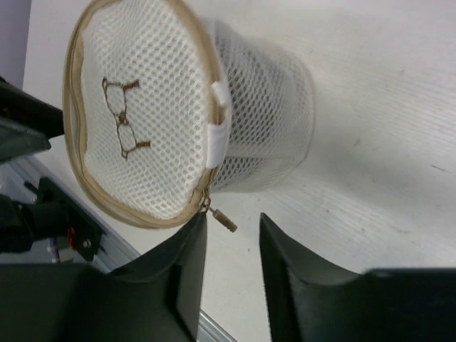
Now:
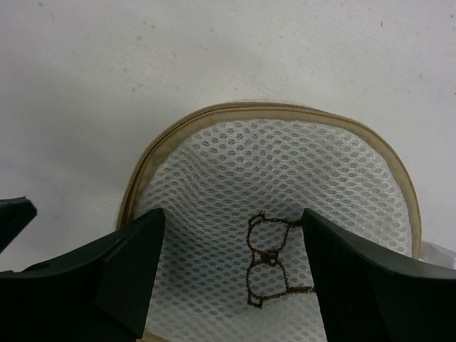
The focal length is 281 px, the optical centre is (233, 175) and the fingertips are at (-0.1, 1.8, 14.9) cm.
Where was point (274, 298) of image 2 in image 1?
[131, 151]
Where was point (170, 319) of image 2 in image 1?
[96, 163]
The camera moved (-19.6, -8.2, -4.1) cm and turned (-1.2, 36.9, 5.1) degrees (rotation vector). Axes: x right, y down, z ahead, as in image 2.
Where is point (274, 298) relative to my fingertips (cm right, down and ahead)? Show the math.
Match in image 1: (131, 151)
Lens distortion: small
Corrected for the turn = (131, 151) rotated by (1.2, -36.9, -5.1) degrees = (-202, 153)
Shift in x = -202 − 274 = -476 px
Pixels from centre = -202 − 233 = -435 px
Depth = (focal length × move right − pixels from centre × move ahead) / shift = (281 × (-19.6) − (-435) × (-4.1)) / (-476) = (-5507.6 − 1783.5) / (-476) = -7291.1 / (-476) = 15.3 cm
Right of the camera = (x − centre x) × depth / focal length = (274 − 233) × 15.3 / 281 = 2.2 cm
Down from the camera = (y − centre y) × depth / focal length = (298 − 175) × 15.3 / 281 = 6.7 cm
From the fingertips = (right, down, depth) − fingertips = (2.2, 6.7, 15.3) − (-0.1, 1.8, 14.9) = (2.3, 4.9, 0.4) cm
Between the fingers? no
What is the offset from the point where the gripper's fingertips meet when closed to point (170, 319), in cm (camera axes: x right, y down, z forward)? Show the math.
Match in image 1: (96, 163)
Lens distortion: small
Corrected for the turn = (96, 163) rotated by (1.2, -36.9, -5.1) degrees = (-318, 180)
Shift in x = -318 − 170 = -488 px
Pixels from centre = -318 − 233 = -551 px
Depth = (focal length × move right − pixels from centre × move ahead) / shift = (281 × (-19.6) − (-551) × (-4.1)) / (-488) = (-5507.6 − 2259.1) / (-488) = -7766.7 / (-488) = 15.9 cm
Right of the camera = (x − centre x) × depth / focal length = (170 − 233) × 15.9 / 281 = -3.6 cm
Down from the camera = (y − centre y) × depth / focal length = (319 − 175) × 15.9 / 281 = 8.1 cm
From the fingertips = (right, down, depth) − fingertips = (-3.6, 8.1, 15.9) − (-0.1, 1.8, 14.9) = (-3.5, 6.3, 1.0) cm
Between the fingers? no
